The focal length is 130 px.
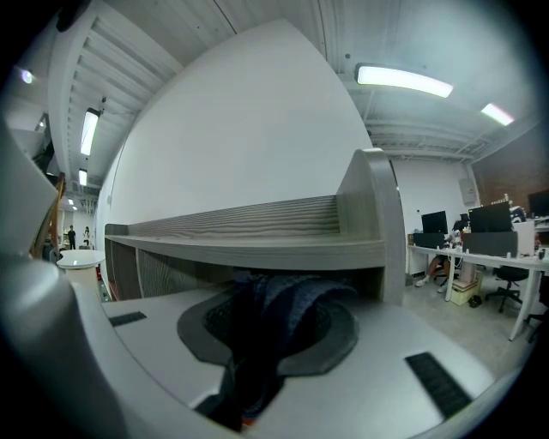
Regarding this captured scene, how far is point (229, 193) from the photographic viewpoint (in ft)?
0.82

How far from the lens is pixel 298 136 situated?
0.22 metres

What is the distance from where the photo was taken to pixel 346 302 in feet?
0.20

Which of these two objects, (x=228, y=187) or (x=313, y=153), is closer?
(x=313, y=153)

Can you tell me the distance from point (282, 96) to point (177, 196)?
0.38 m

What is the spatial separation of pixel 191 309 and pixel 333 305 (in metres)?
0.08

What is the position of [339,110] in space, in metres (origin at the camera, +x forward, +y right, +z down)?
(0.199, 0.132, -0.209)

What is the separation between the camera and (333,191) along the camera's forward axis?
0.19 meters

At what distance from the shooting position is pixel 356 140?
0.608 feet

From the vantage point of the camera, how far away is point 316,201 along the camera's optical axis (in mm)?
170

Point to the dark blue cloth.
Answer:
(279,317)

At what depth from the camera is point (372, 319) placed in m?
0.04

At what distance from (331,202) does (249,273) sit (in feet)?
0.43

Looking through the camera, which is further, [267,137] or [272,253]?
[267,137]

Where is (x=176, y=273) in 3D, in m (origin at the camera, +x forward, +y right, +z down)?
(0.174, -0.158, 0.096)

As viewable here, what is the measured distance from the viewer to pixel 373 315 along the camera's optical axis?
4.5cm

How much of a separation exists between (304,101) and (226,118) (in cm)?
20.5

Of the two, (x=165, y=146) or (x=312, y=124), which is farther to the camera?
(x=165, y=146)
